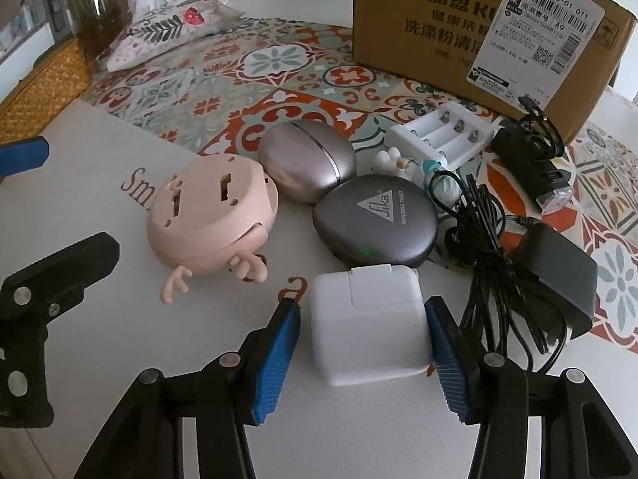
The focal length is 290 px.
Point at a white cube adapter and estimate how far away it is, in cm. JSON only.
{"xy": [371, 333], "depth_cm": 9.7}
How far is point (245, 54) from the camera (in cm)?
27.6
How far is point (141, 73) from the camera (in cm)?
27.5
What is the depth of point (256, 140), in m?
0.192
